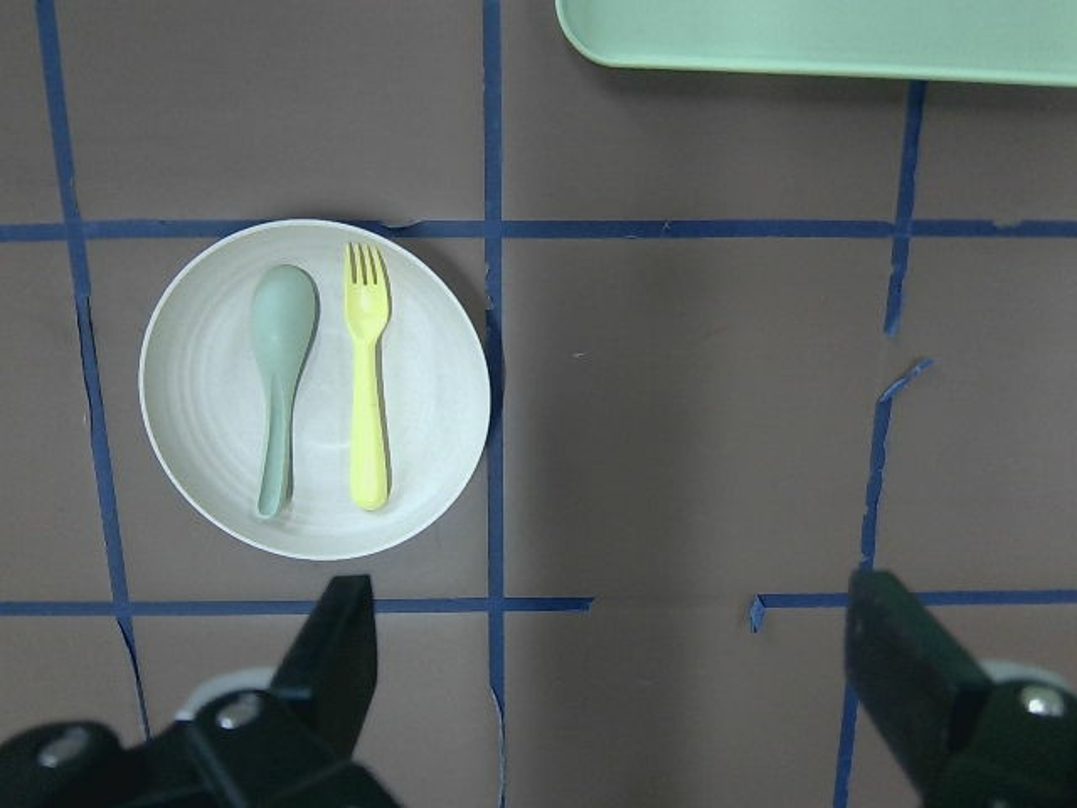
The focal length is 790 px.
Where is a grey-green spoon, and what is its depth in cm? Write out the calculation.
Position in the image: (286, 295)
Edge pixels: (284, 265), (284, 504)
Span in pixels = 504 − 265 = 239 px
Physical span ≈ 14.4 cm
Depth = focal length × physical span / span in pixels = 790 × 14.4 / 239 = 47.6 cm
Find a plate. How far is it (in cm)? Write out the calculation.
Position in the image: (199, 386)
Edge pixels: (140, 390), (488, 390)
Span in pixels = 488 − 140 = 348 px
Physical span ≈ 19.8 cm
Depth = focal length × physical span / span in pixels = 790 × 19.8 / 348 = 44.9 cm
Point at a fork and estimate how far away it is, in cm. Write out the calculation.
Position in the image: (364, 265)
Edge pixels: (367, 244), (367, 509)
Span in pixels = 509 − 244 = 265 px
Physical span ≈ 15.7 cm
Depth = focal length × physical span / span in pixels = 790 × 15.7 / 265 = 46.8 cm
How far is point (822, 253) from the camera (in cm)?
46.2
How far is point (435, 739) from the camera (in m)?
0.531
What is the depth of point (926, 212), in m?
0.458
